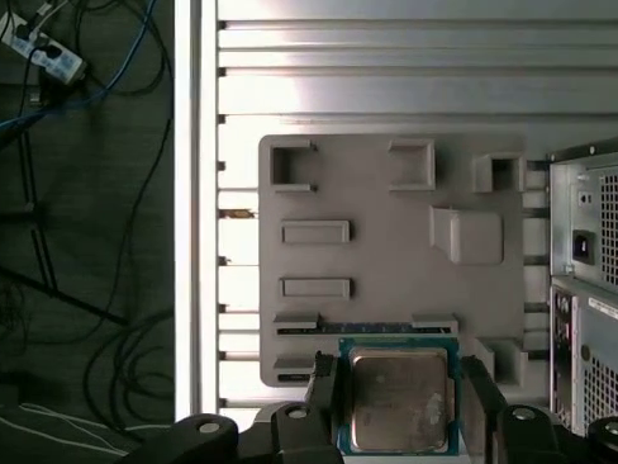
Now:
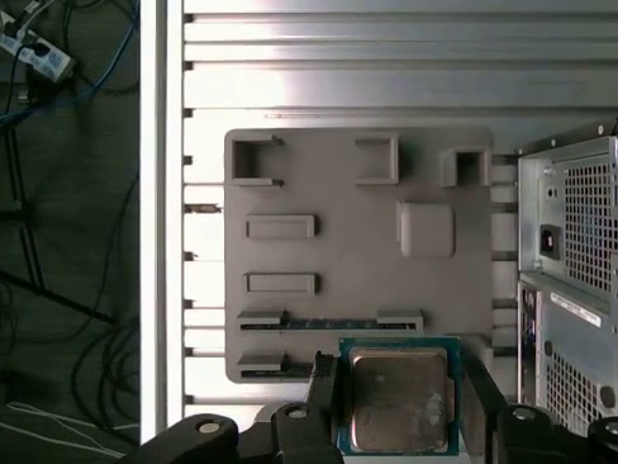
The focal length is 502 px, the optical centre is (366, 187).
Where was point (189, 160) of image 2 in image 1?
[222, 166]
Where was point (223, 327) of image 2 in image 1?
[258, 331]
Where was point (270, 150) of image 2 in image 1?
[303, 156]
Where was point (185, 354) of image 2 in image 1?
[219, 358]
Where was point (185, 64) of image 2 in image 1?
[219, 70]
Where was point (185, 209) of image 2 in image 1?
[219, 215]
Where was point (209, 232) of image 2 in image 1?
[243, 237]
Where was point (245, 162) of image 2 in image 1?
[280, 168]
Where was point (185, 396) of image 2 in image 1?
[219, 399]
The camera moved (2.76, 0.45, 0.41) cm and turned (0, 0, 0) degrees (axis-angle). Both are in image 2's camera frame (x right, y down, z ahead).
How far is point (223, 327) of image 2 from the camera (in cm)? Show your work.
Same point in image 1: (258, 331)
Lens distortion: small
Without the rotation = (258, 331) rotated by (0, 0, 0) degrees = (258, 331)
Shift in x = 258 - 223 = 35 px
Pixels from centre = 258 - 366 = -108 px
Depth = (focal length * move right - pixels from centre * move ahead) / shift = (502 * 2.76 - (-108) * 0.41) / 35 = (1385.52 - (-44.28)) / 35 = 1429.8 / 35 = 40.9 cm
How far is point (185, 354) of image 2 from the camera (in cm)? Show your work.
Same point in image 1: (219, 358)
Lens distortion: small
Without the rotation = (219, 358) rotated by (0, 0, 0) degrees = (219, 358)
Shift in x = 219 - 185 = 34 px
Pixels from centre = 219 - 366 = -147 px
Depth = (focal length * move right - pixels from centre * move ahead) / shift = (502 * 2.76 - (-147) * 0.41) / 34 = (1385.52 - (-60.27)) / 34 = 1445.79 / 34 = 42.5 cm
